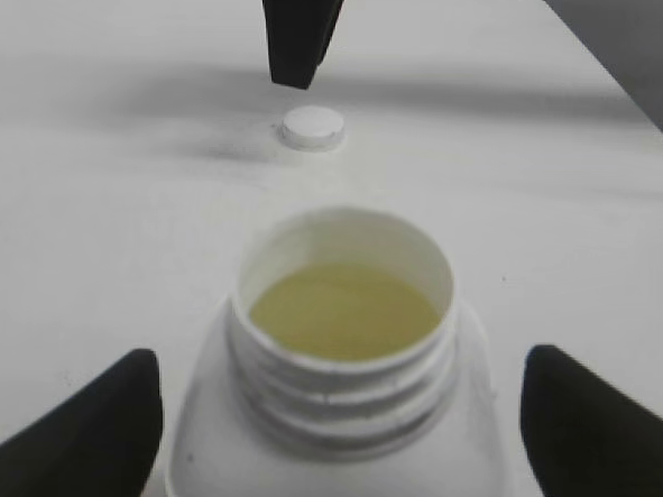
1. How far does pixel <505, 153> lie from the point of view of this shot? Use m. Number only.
0.309
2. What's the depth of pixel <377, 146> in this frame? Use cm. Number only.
30.4
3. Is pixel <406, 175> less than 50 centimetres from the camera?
yes
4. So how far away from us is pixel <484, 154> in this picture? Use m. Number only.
0.306
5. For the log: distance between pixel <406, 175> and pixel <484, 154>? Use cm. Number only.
5.3
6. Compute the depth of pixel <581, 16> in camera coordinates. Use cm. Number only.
54.0
